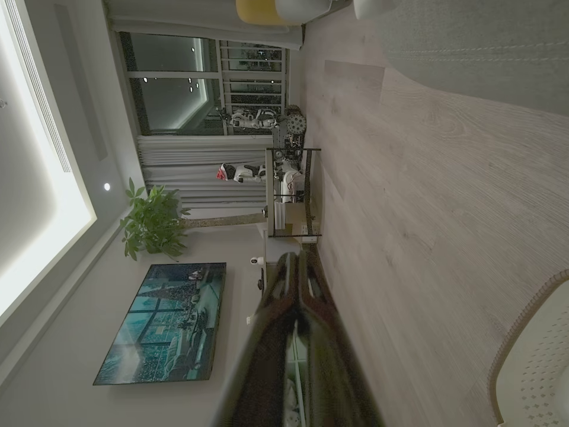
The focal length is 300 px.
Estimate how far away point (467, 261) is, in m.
0.720
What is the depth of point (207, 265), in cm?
281.3
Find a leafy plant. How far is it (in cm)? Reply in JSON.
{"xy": [153, 222], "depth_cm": 299.2}
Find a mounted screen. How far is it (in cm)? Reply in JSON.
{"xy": [165, 323], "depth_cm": 226.1}
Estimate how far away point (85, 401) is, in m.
1.861
